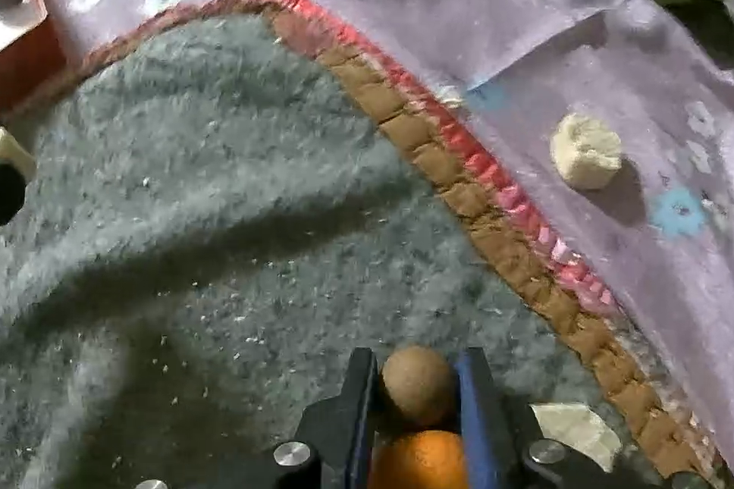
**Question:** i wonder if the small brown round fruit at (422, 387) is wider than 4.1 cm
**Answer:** no

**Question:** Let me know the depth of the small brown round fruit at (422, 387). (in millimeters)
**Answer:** 109

